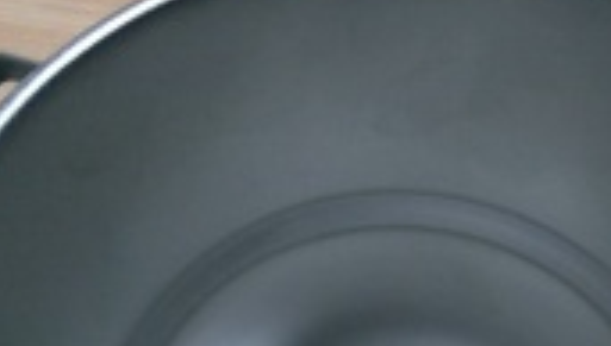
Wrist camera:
- How do point (x=137, y=30) and point (x=330, y=233) compare, which is closer to the camera?
- Point (x=137, y=30).
- From this vantage point, how far off is point (x=409, y=62)?
- 7 cm.
- Has point (x=230, y=197) got more than 5 cm of space between it and the camera? Return a boolean.
- True
- Work out how far point (x=334, y=130) is from the camera's viewpoint.
- 8 cm.
- How far back from the lens is point (x=198, y=269)?
- 8 cm.
- Tell me how far into the scene point (x=319, y=183) sits, measured from the camera.
- 8 cm.
